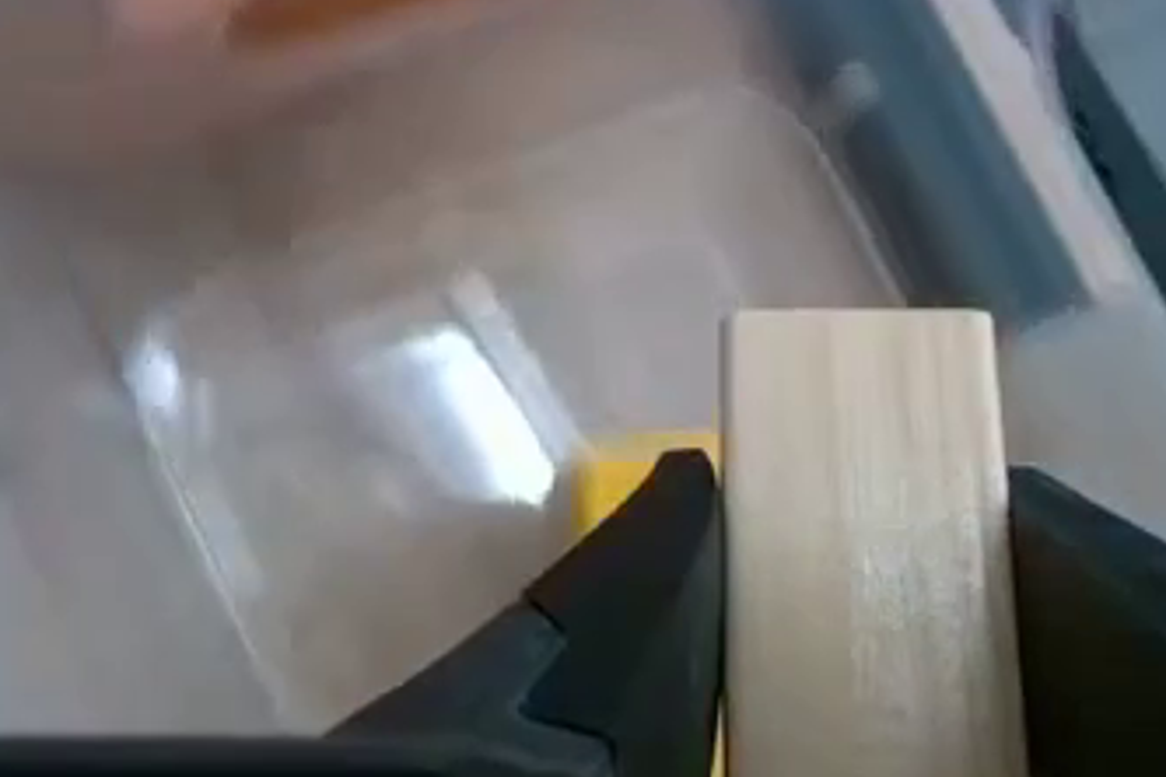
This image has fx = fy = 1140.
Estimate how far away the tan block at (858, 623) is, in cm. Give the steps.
Real span ≈ 2.3 cm
Edge pixels: (729, 627), (1013, 620)
Apparent span = √((1013 - 729)² + (627 - 620)²) = 284 px
Depth = focal length × real span / apparent span = 1140 × 2.3 / 284 = 9.2 cm
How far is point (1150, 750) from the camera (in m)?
0.071
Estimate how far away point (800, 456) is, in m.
0.097
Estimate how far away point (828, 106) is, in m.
0.198
